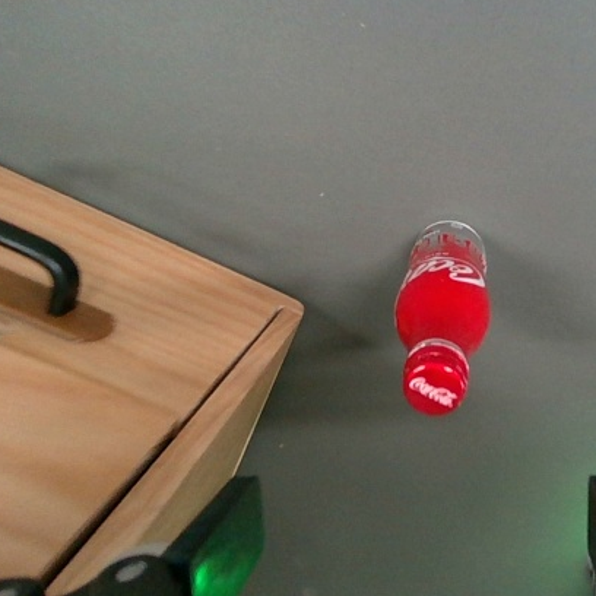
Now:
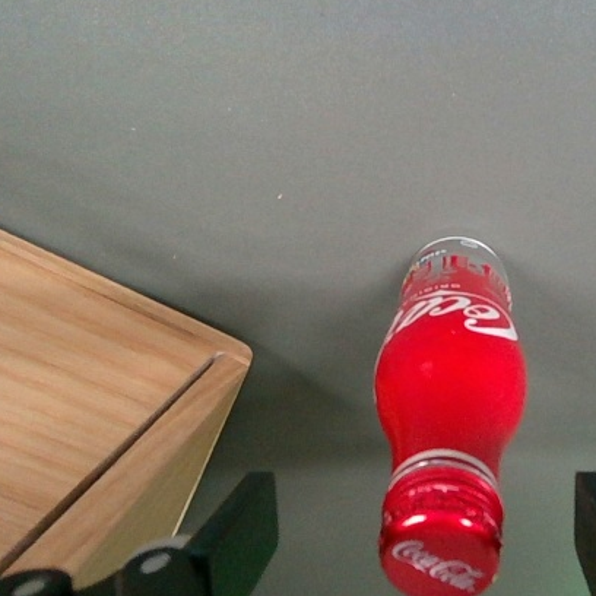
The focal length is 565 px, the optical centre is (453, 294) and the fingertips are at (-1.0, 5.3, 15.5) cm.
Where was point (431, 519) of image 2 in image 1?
[428, 367]
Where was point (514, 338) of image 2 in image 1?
[483, 285]
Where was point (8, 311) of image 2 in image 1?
[150, 278]
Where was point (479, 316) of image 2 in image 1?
[459, 271]
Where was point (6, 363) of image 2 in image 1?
[159, 309]
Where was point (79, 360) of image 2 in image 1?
[198, 308]
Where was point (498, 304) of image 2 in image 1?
[474, 265]
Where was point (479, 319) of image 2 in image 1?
[459, 273]
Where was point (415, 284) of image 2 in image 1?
[419, 253]
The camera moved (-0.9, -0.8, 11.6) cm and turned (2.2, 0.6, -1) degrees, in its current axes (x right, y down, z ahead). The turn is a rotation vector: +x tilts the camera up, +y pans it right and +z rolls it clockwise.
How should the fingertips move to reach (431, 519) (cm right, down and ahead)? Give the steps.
Match in image 1: (428, 367)
Lens distortion: small
Corrected for the turn = (428, 367) rotated by (-2.2, -0.6, 1) degrees = (420, 389)
Parallax in y = 389 - 519 = -130 px
Pixels from centre = 389 - 294 = 95 px
Depth = (focal length × move down - pixels from centre × move ahead) / parallax = (565 × (-0.8) - 95 × 11.6) / (-130) = (-452 - 1102) / (-130) = -1554 / (-130) = 12.0 cm
Right of the camera = (x - centre x) × depth / focal length = (431 - 453) × 12.0 / 565 = -0.5 cm
Down from the camera = (y - centre y) × depth / focal length = (519 - 294) × 12.0 / 565 = 4.8 cm
From the fingertips = (right, down, depth) - fingertips = (-0.5, 4.8, 12.0) - (-1.0, 5.3, 15.5) = (0.5, -0.5, -3.5) cm
Is that point where the fingertips would close? maybe
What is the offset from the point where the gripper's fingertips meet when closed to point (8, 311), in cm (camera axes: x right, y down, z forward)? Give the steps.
Match in image 1: (150, 278)
Lens distortion: small
Corrected for the turn = (150, 278) rotated by (-2.2, -0.6, 1) degrees = (143, 294)
Parallax in x = 143 - 8 = 135 px
Pixels from centre = 143 - 453 = -310 px
Depth = (focal length × move right - pixels from centre × move ahead) / parallax = (565 × (-0.9) - (-310) × 11.6) / 135 = (-508.5 - (-3596)) / 135 = 3087.5 / 135 = 22.9 cm
Right of the camera ≈ -18.3 cm
Down from the camera ≈ 0.7 cm
From the fingertips = (right, down, depth) - fingertips = (-18.3, 0.7, 22.9) - (-1.0, 5.3, 15.5) = (-17.3, -4.6, 7.4) cm
Is that point where the fingertips would close? no
